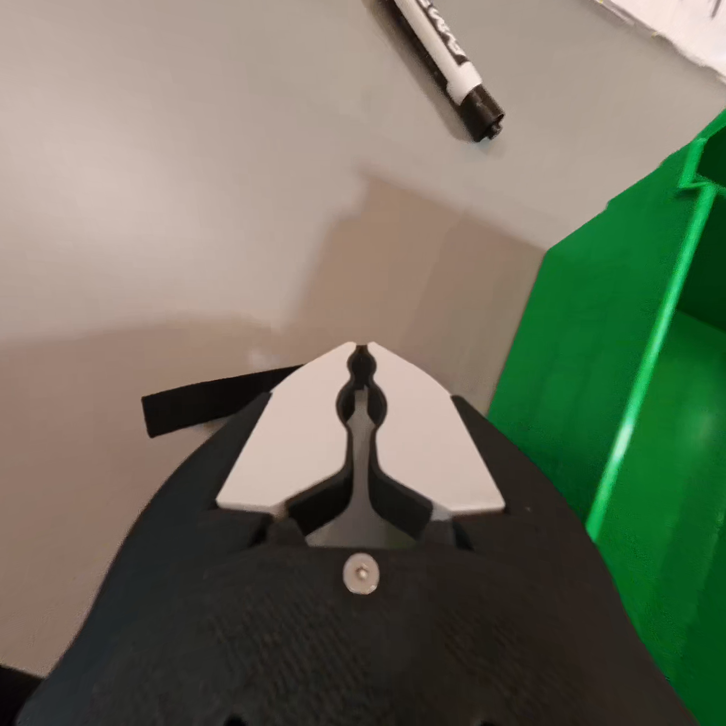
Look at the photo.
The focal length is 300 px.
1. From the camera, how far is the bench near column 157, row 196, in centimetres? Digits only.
17.8
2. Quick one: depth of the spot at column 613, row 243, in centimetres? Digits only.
13.8
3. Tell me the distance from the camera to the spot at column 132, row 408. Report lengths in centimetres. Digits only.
17.5
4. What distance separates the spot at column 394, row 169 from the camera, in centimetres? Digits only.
19.5
